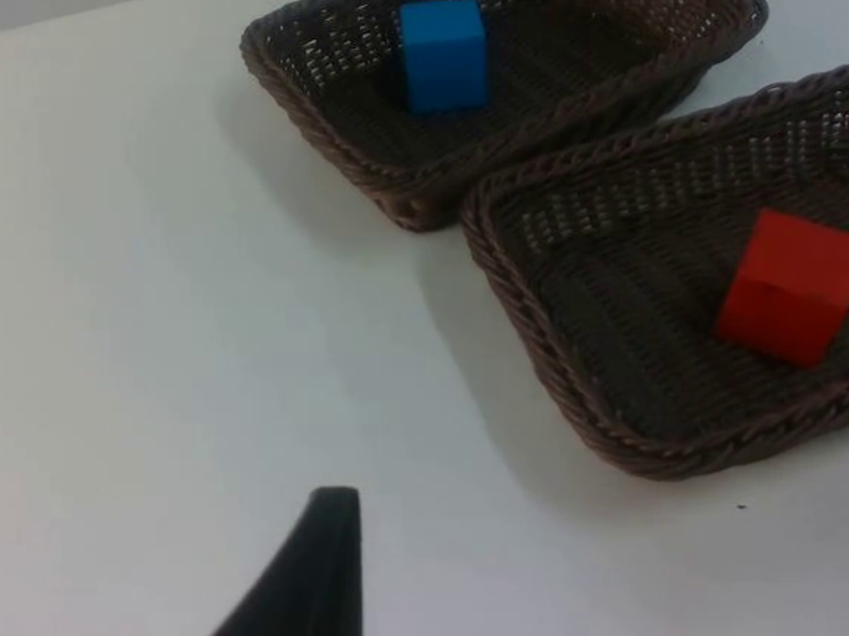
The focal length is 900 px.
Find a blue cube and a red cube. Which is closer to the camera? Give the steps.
Blue cube: at (442, 30), depth ≈ 55.1 cm
Red cube: at (785, 306), depth ≈ 42.2 cm
Comparison: 42.2 < 55.1
Closer to the camera: red cube
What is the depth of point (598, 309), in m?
0.477
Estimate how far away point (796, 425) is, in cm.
37.4
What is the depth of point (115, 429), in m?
0.466
